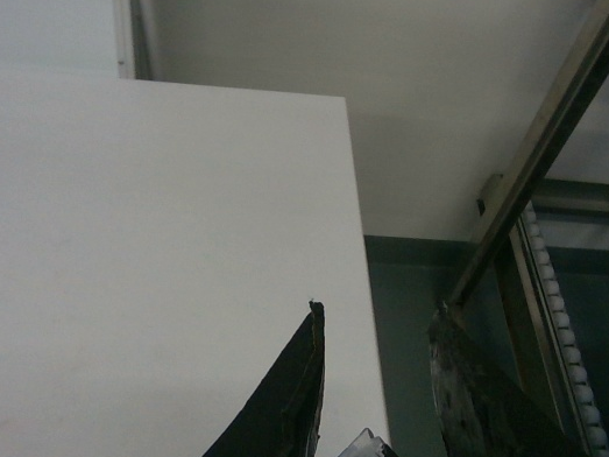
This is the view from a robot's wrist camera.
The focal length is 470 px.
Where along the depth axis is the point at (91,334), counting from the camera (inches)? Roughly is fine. It's 13 inches away.
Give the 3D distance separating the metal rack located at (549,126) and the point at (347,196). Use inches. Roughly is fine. Estimated: 20 inches.
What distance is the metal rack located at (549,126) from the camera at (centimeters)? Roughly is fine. The metal rack located at (549,126) sits about 75 centimeters away.
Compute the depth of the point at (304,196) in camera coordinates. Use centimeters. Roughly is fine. I'd estimate 43 centimeters.
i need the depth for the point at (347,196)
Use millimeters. It's 437 millimeters away.
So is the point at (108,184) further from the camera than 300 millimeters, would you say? yes
